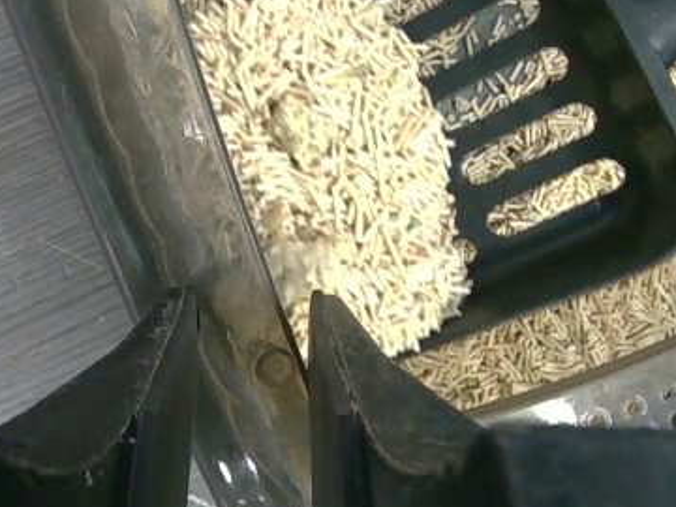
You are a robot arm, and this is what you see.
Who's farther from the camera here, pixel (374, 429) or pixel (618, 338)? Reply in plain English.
Of pixel (374, 429) and pixel (618, 338), the more remote from the camera is pixel (618, 338).
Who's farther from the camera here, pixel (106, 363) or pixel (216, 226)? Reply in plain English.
Of pixel (106, 363) and pixel (216, 226), the more remote from the camera is pixel (216, 226).
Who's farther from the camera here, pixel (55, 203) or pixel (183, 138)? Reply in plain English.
Of pixel (55, 203) and pixel (183, 138), the more remote from the camera is pixel (55, 203).
